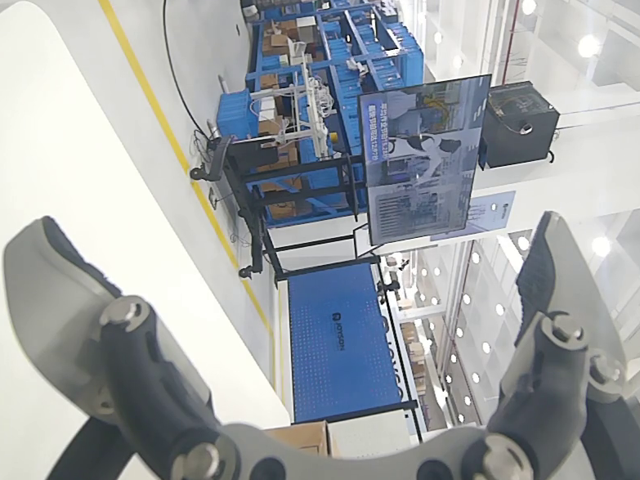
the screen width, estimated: 2.8 ft
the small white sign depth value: 13.0 ft
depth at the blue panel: 12.3 ft
